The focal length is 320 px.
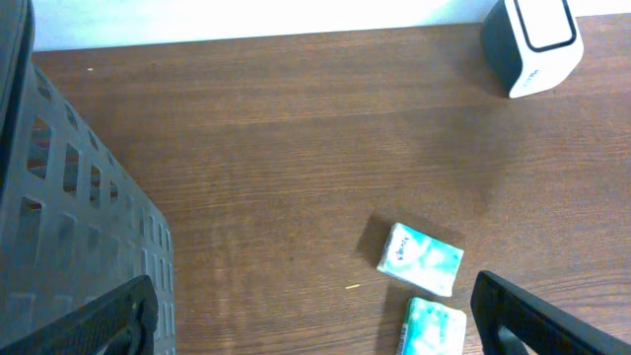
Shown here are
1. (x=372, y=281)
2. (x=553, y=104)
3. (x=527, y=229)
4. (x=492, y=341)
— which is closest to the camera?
(x=492, y=341)

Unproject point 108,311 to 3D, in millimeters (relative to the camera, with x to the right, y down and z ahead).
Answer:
(-49, 31, 75)

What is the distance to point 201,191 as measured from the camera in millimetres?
380

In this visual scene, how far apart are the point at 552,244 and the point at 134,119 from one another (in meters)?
0.537

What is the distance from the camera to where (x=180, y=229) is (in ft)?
1.190

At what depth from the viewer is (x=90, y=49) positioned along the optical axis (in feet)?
1.490

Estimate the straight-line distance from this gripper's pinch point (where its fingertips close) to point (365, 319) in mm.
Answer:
269

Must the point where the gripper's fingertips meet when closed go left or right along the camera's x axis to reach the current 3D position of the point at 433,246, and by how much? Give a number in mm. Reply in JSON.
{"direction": "right", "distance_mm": 122}

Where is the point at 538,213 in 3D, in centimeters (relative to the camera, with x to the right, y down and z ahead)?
(26.9, 4.3, 38.5)

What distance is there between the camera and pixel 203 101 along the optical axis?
1.404 ft

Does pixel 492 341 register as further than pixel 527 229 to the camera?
No

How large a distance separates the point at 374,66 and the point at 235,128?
0.710 feet

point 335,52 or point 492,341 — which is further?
point 335,52

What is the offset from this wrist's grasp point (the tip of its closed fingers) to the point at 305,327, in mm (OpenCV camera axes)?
(-11, 120, 233)

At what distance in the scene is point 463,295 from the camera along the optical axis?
1.134 ft

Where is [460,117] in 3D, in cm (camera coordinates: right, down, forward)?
(19.5, -8.2, 43.3)

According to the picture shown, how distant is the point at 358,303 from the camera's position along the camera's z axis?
0.339 m

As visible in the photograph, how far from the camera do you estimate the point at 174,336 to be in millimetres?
317

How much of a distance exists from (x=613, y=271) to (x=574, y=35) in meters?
0.291

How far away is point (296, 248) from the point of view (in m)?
0.359

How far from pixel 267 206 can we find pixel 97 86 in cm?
29.5

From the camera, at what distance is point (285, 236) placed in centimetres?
36.4

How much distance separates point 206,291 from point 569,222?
429 mm

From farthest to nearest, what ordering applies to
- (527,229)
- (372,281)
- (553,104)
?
(553,104) → (527,229) → (372,281)

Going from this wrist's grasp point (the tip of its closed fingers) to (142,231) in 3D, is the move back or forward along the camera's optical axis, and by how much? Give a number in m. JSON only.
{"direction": "forward", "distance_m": 0.170}

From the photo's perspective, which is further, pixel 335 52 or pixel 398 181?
pixel 335 52

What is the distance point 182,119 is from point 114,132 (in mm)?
86
